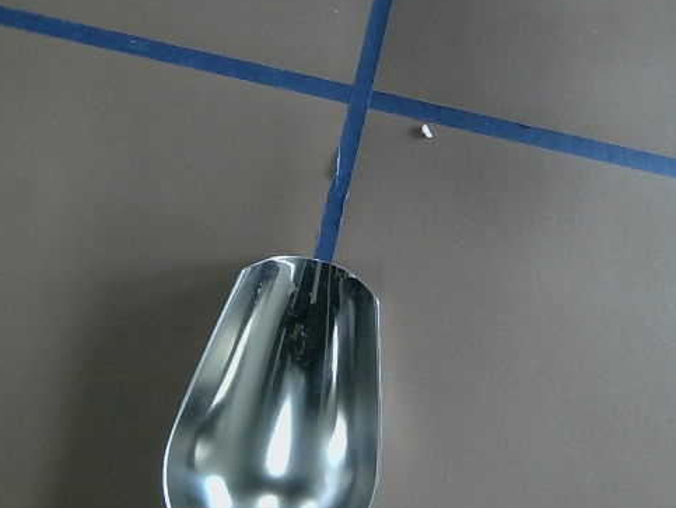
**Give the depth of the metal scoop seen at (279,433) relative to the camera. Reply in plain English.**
The depth of the metal scoop seen at (279,433) is 31.3 cm.

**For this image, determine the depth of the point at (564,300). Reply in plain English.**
From where the picture was taken, the point at (564,300) is about 33.7 cm away.

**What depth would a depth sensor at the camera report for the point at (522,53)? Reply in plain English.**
The camera sees the point at (522,53) at a depth of 33.8 cm.

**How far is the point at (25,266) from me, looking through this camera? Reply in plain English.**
The camera is separated from the point at (25,266) by 33.7 cm.

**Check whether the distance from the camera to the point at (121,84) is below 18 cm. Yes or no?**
No

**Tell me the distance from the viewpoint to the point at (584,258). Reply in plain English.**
The camera depth at the point at (584,258) is 33.7 cm.

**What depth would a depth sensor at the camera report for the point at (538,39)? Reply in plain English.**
In this image, the depth of the point at (538,39) is roughly 33.8 cm.

